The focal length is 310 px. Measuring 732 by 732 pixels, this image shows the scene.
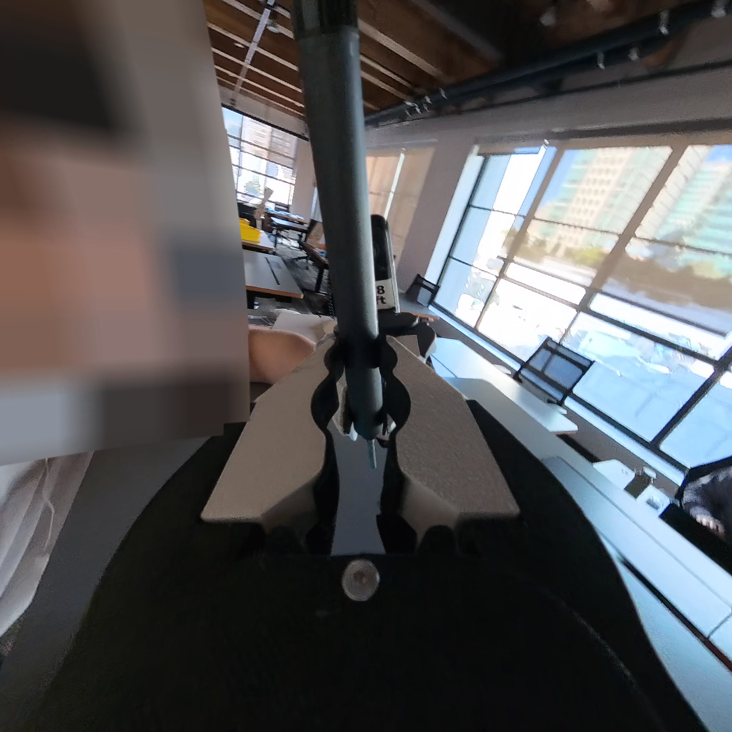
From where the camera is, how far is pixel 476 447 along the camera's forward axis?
0.258 feet

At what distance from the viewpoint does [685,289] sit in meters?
2.651

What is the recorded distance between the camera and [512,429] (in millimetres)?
616

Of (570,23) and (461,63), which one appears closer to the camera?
(570,23)

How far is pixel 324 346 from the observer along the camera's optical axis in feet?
0.402

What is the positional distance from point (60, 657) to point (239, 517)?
25.7cm

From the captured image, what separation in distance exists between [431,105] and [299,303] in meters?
3.263

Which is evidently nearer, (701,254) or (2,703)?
(2,703)

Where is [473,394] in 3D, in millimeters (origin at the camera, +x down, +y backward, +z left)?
(66, -709, -249)

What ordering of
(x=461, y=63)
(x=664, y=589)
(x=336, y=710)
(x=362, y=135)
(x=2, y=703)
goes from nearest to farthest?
1. (x=336, y=710)
2. (x=362, y=135)
3. (x=2, y=703)
4. (x=664, y=589)
5. (x=461, y=63)

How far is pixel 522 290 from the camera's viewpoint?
4.015 m

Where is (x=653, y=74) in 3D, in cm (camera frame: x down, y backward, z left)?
(-217.7, -229.4, -214.8)

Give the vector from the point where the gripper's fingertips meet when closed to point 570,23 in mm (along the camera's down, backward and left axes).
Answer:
(-3053, -2593, -1830)

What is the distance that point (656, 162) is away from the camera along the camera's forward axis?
2.849 m

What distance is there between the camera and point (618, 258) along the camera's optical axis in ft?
10.135

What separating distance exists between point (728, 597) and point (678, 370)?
3.222 metres

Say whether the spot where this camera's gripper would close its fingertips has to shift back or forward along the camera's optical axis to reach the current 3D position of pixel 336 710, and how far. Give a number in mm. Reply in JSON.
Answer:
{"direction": "back", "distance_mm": 115}

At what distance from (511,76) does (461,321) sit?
2.848 metres

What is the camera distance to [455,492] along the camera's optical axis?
0.223 ft

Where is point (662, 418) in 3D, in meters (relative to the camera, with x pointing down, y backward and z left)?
(0.468, -2.760, -2.663)

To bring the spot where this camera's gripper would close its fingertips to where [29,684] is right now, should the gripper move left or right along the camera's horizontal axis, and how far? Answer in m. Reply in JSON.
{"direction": "left", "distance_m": 0.194}

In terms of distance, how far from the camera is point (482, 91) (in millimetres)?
3427

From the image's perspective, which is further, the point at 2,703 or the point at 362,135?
the point at 2,703

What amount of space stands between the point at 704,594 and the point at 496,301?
4.401 metres

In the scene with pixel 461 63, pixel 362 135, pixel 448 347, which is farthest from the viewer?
pixel 461 63

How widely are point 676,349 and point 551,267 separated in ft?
4.948

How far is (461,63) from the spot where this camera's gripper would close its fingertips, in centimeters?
527.5
